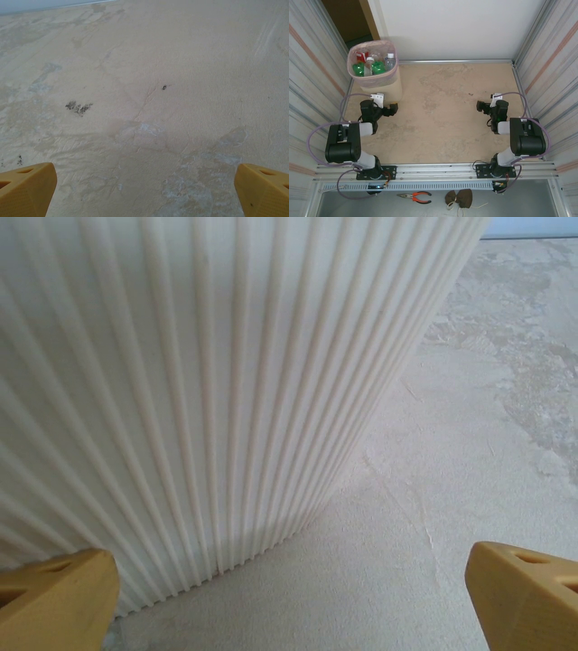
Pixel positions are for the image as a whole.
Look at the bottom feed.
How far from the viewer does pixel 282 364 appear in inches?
3.13

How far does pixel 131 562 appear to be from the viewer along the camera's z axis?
0.357ft

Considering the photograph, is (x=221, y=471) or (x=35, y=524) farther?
(x=221, y=471)

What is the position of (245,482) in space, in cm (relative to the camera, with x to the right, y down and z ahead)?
(-1.2, 1.6, 11.0)

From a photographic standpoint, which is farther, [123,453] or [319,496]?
[319,496]

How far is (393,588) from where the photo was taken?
0.17m

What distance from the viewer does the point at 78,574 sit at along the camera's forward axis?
79 millimetres

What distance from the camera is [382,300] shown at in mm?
80

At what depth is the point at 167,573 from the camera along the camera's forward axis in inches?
5.13

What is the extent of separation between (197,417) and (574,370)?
1.125 ft

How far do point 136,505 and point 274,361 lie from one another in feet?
0.17

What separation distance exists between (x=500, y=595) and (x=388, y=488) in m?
0.12

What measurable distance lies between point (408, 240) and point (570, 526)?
0.682 feet

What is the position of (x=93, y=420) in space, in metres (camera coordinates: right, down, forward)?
(-0.035, -0.002, 0.064)

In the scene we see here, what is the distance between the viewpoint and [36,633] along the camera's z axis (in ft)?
0.22

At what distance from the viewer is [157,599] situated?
0.14 metres

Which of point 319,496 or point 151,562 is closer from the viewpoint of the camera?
point 151,562
